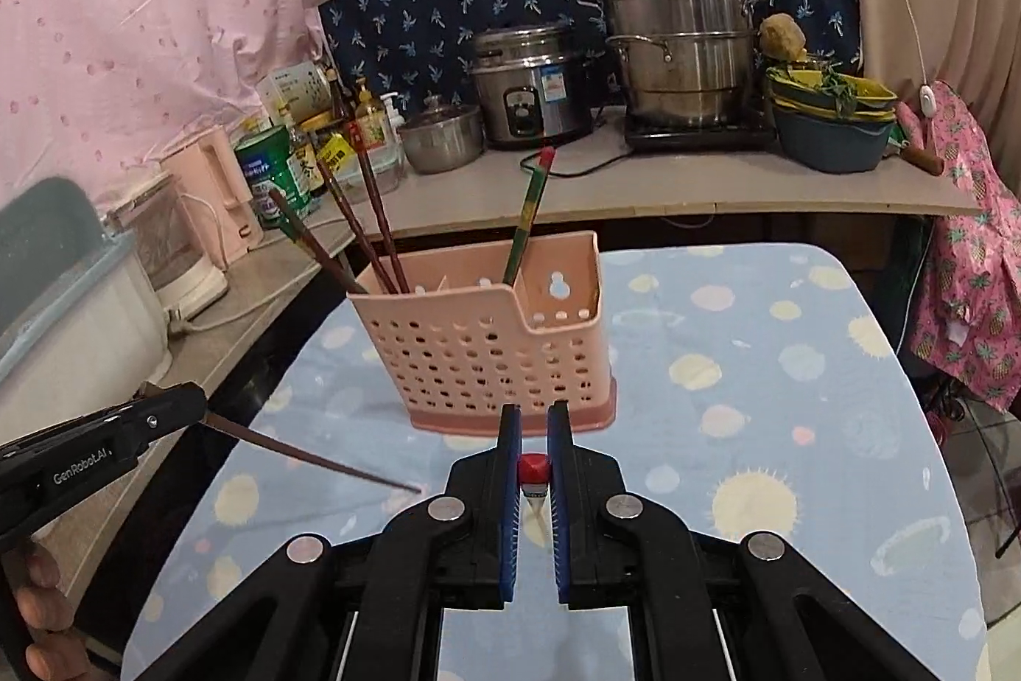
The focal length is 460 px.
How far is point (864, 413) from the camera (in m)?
0.30
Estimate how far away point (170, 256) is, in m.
0.67
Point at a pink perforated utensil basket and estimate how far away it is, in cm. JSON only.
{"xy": [469, 345], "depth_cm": 32.4}
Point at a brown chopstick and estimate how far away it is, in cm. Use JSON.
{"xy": [302, 232], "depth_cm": 29.3}
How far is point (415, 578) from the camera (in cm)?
5.8
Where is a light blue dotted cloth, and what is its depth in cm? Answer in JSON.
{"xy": [768, 408], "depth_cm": 33.4}
